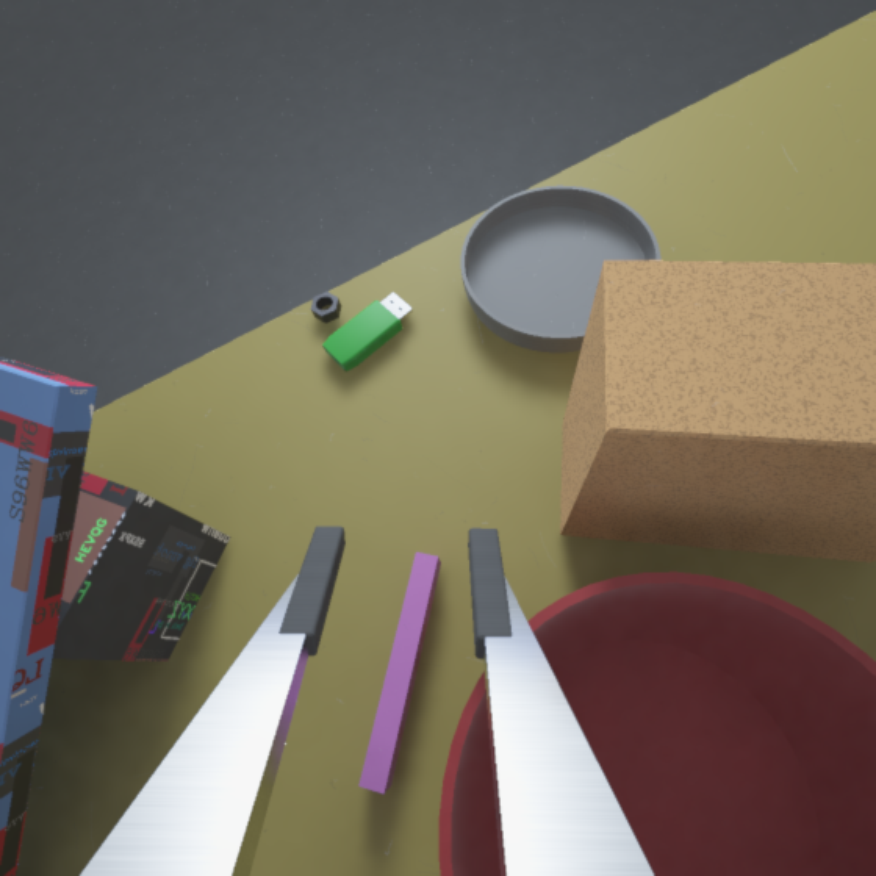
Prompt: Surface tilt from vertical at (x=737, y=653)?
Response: 26°

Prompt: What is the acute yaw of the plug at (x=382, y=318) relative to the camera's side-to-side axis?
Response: 43°

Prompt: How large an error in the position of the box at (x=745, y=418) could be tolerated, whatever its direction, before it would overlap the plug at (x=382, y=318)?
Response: 8.9 centimeters

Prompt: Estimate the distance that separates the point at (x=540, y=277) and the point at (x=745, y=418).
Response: 16.0 centimeters

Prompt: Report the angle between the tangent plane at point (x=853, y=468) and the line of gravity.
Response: 0°

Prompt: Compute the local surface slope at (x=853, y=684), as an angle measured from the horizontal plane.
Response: 85°

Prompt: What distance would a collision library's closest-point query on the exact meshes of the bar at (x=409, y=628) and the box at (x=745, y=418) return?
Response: 4.8 centimeters

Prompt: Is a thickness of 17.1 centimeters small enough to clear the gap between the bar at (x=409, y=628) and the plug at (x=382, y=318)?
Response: nope

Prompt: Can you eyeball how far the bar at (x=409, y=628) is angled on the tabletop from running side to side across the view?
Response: 77°

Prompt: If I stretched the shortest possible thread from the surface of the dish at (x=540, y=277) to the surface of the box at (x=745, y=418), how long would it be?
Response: 3.4 centimeters

